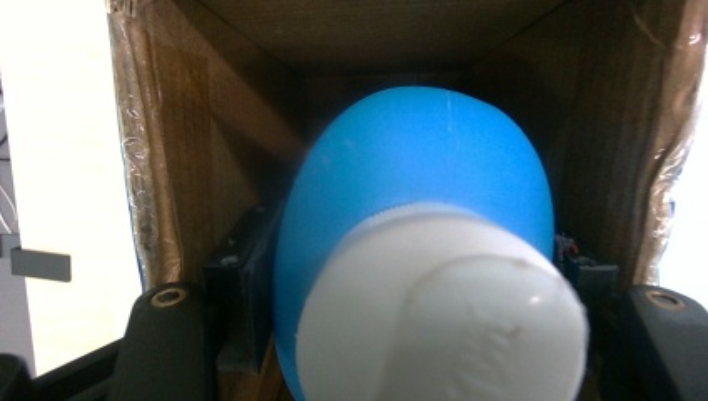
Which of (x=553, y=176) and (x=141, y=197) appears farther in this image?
(x=553, y=176)

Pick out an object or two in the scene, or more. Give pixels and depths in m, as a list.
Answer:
- white cap (443,318): 0.051 m
- blue bottle (418,182): 0.069 m
- box (207,126): 0.075 m

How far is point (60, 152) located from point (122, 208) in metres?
0.057

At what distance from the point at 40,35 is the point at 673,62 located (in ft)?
1.091

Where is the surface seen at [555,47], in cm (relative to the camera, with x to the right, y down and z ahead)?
(4.8, -3.7, 8.6)

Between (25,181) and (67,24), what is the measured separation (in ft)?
0.381

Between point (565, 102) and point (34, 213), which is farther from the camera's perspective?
point (34, 213)

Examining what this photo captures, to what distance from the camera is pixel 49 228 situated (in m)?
0.267

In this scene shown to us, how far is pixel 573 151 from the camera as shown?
78mm

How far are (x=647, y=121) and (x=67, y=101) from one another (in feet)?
1.037

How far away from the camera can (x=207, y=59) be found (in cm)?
7.4

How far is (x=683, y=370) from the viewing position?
0.049 metres

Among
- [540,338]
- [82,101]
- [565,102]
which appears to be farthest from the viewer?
[82,101]

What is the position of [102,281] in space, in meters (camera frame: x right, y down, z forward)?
(-0.190, 0.061, 0.271)

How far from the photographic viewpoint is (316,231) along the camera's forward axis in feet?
0.237

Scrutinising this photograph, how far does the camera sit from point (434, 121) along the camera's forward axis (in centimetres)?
7.3

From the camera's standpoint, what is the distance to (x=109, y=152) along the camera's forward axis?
0.831 feet

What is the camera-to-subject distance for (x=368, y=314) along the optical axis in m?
0.053
